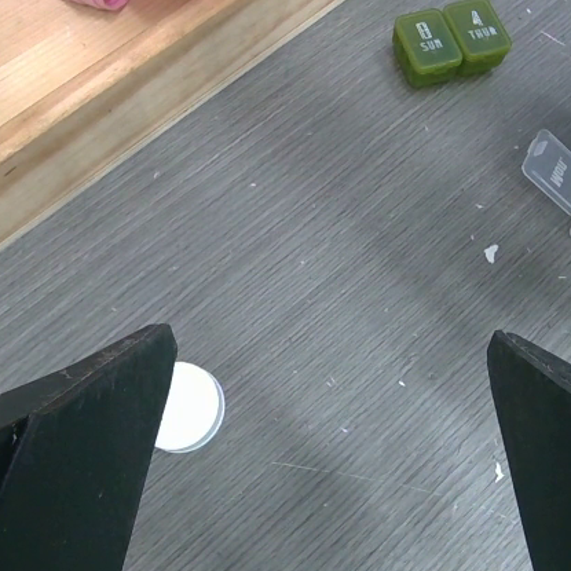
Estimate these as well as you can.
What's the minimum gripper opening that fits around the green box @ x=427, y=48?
Looks like 33 mm.
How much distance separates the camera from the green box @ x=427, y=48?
Somewhere near 294 mm.
